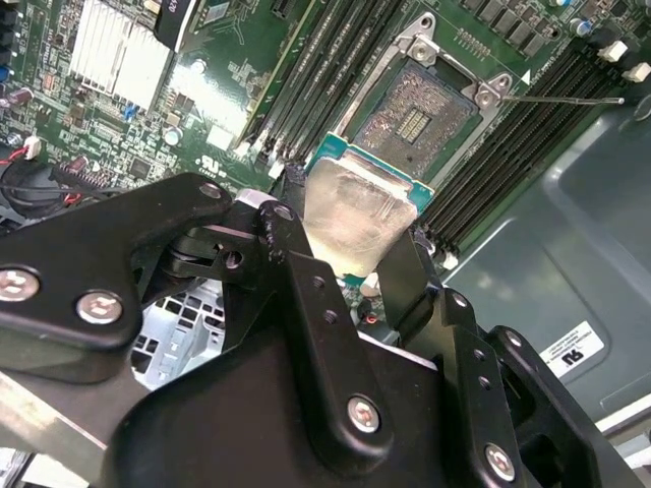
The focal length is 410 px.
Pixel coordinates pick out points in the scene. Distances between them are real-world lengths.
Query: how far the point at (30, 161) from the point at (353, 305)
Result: About 9.6 in.
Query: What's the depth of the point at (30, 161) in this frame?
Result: About 9.9 in.
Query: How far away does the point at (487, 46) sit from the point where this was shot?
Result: About 8.4 in.
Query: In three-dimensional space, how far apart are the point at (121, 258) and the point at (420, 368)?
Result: About 2.6 in.
